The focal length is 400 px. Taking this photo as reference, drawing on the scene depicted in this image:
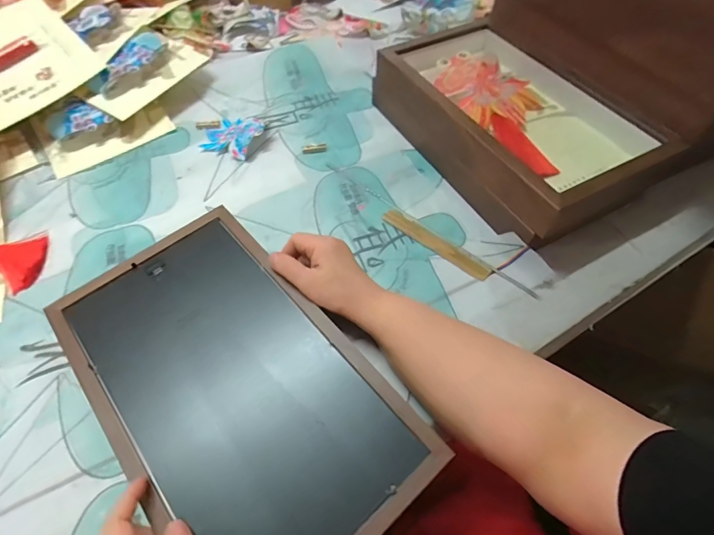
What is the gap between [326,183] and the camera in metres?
0.542

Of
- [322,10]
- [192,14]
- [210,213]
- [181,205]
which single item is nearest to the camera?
[210,213]

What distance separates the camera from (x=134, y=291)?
0.400m

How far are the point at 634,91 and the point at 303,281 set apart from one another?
472mm

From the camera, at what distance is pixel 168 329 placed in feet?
1.254

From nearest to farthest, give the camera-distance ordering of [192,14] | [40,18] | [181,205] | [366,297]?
[366,297] < [181,205] < [40,18] < [192,14]

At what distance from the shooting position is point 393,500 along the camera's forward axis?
0.296 meters

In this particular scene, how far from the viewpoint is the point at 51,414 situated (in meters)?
0.375

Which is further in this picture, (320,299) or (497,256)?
(497,256)

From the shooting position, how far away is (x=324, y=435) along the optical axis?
32.3 cm

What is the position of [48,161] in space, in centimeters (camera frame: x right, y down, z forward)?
(-44.2, -15.2, 57.1)

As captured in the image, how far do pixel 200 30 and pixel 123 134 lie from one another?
0.280 meters

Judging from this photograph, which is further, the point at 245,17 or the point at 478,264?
the point at 245,17

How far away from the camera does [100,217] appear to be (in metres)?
0.512

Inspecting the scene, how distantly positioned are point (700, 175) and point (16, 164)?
3.288 feet

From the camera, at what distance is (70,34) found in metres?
0.600

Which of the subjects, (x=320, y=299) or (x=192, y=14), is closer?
(x=320, y=299)

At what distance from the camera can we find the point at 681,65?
1.259 ft

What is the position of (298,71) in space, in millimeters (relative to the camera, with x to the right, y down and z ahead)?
(-99, -335, 681)

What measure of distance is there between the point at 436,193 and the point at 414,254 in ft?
0.365

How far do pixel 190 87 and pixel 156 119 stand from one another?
0.078 m

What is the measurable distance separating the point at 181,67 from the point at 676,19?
628 millimetres

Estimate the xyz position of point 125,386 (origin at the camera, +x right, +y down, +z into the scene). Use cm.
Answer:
(-20.3, 10.4, 34.9)
